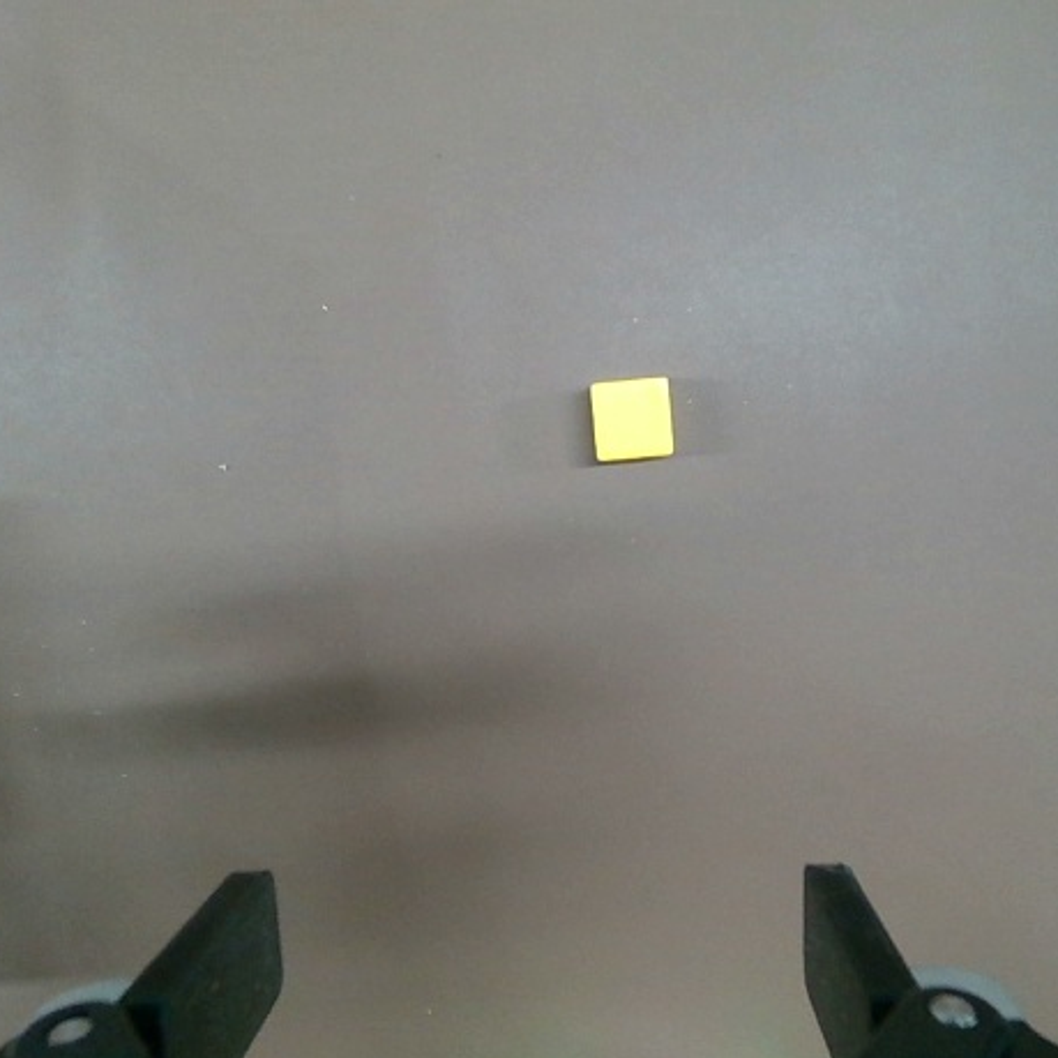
[request] will need to grip the yellow block, how wide is it
Give it in millimeters.
[reply] That'd be about 51 mm.
[request] How much distance separates the camera from the yellow block? Give it in millimeters.
[reply] Maybe 580 mm.
